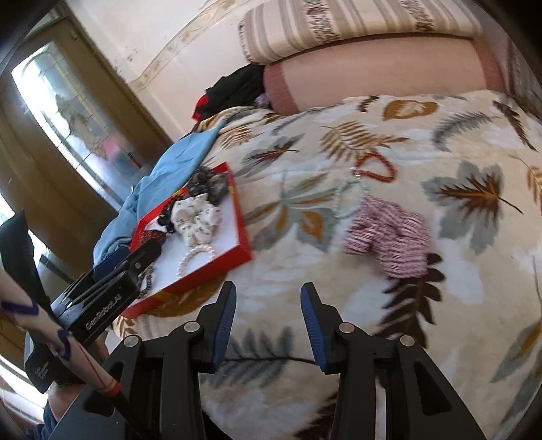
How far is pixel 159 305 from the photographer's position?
26.8 centimetres

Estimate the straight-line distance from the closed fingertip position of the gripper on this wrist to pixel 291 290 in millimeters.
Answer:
78

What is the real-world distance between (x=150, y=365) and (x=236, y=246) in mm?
173

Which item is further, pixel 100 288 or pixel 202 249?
pixel 202 249

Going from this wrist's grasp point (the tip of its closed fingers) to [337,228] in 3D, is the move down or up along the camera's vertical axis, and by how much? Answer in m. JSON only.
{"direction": "up", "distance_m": 0.042}

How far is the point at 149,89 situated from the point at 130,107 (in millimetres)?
175

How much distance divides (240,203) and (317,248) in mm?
171

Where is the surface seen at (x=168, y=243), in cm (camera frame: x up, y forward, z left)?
(-1.7, 35.7, 18.5)

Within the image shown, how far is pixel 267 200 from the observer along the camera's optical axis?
31.4 centimetres

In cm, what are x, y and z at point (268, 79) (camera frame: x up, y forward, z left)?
(51.0, 54.9, -0.4)

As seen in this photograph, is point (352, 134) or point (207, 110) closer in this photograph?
point (352, 134)

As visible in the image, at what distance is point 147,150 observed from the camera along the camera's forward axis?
1.07m

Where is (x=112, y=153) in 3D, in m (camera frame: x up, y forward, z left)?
(0.463, 0.882, 0.886)

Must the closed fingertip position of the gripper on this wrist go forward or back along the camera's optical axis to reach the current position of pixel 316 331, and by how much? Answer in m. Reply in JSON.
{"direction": "back", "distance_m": 0.046}

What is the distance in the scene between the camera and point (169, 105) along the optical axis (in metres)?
1.04

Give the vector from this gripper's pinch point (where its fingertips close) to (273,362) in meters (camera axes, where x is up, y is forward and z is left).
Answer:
(-0.077, 0.031, -0.004)

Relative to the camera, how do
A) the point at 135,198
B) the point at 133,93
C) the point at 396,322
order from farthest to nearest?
the point at 133,93 → the point at 135,198 → the point at 396,322

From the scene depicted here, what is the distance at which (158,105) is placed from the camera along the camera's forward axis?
103.9 cm

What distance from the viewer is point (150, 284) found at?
0.993ft

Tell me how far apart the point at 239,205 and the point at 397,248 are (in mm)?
238

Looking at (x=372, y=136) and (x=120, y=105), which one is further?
(x=120, y=105)

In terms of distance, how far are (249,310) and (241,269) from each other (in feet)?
0.19

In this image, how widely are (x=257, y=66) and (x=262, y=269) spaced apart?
771 mm

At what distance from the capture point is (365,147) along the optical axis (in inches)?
11.33

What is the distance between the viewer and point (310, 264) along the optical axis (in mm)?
213

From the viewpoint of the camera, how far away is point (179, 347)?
2.53 inches

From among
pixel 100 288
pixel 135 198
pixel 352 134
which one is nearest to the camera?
pixel 100 288
